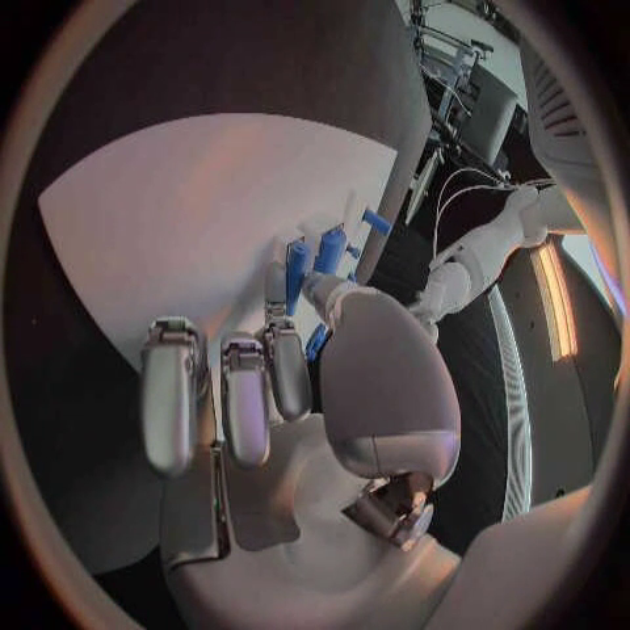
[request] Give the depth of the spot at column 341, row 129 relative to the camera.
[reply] 11.4 cm
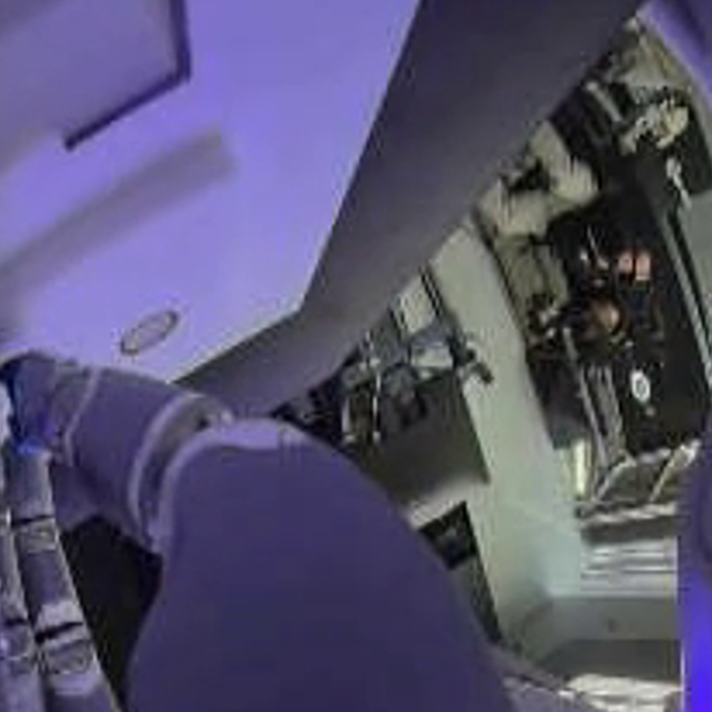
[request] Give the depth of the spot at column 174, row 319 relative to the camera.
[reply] 16.4 cm
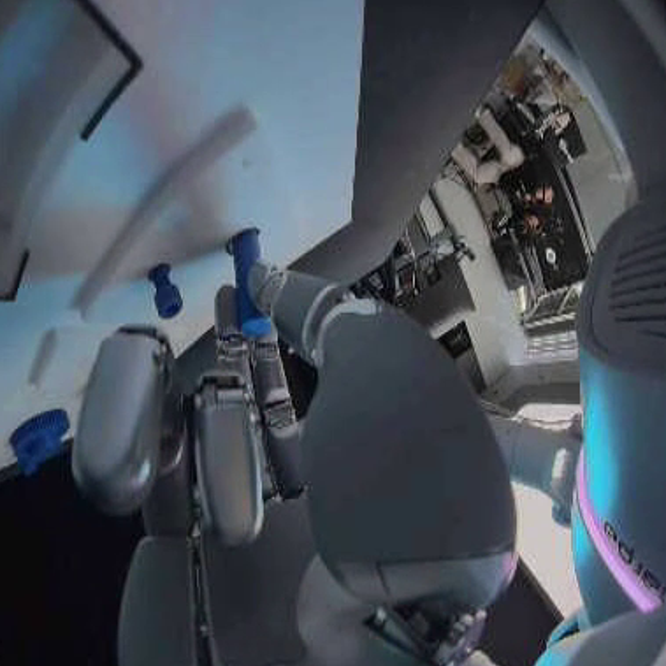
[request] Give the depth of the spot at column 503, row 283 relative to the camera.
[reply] 274.9 cm
